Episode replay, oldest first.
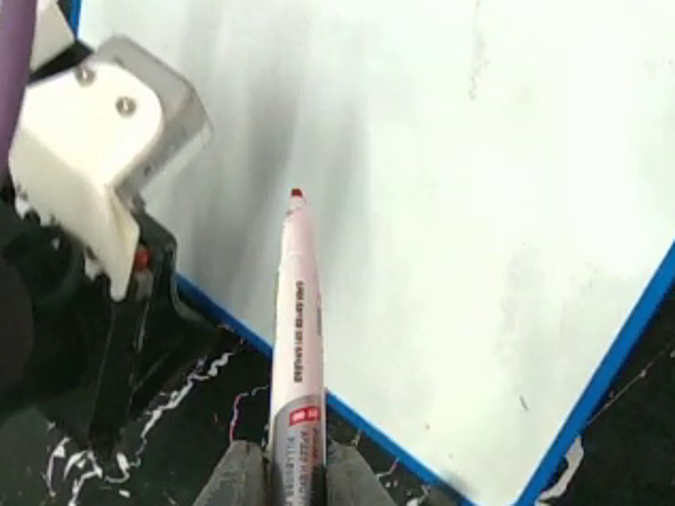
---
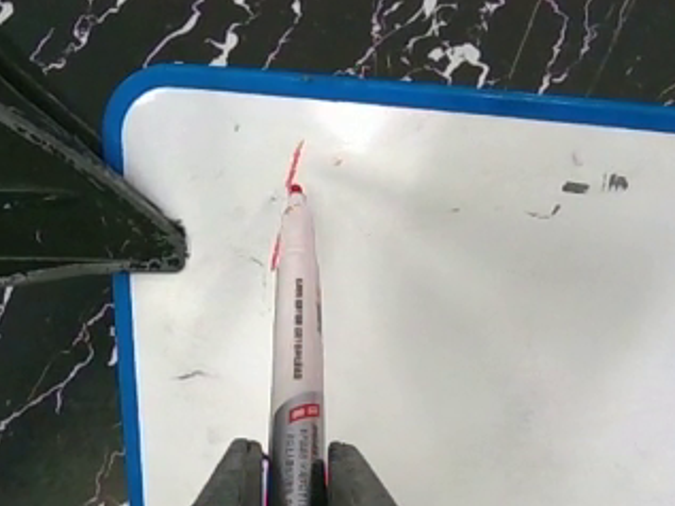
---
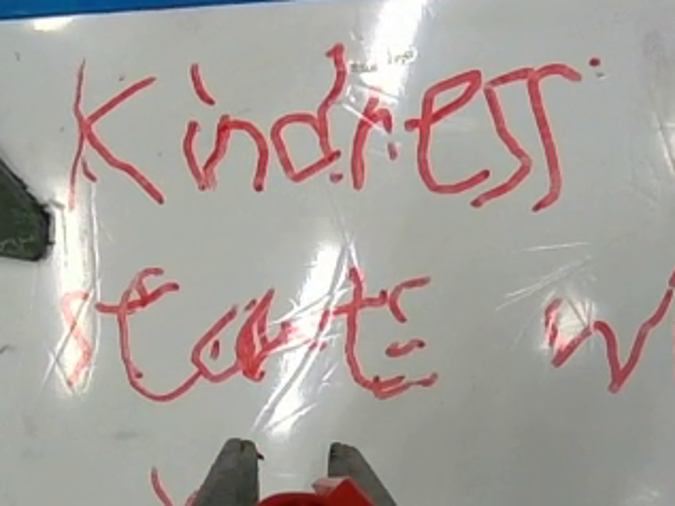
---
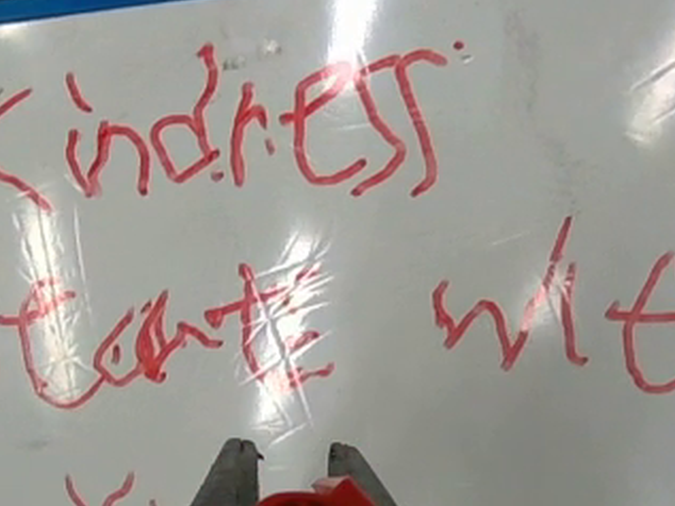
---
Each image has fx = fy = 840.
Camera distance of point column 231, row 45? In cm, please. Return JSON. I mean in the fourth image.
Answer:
{"result_cm": 21.6}
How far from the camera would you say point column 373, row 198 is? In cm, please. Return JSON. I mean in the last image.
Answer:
{"result_cm": 21.6}
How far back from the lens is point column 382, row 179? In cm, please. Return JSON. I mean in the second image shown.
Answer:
{"result_cm": 23.6}
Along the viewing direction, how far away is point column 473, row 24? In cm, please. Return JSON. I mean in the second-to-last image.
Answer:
{"result_cm": 21.2}
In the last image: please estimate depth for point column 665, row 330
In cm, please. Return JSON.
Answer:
{"result_cm": 21.2}
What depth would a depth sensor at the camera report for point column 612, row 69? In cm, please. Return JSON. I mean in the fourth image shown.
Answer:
{"result_cm": 20.7}
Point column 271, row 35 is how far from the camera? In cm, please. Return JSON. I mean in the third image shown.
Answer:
{"result_cm": 21.8}
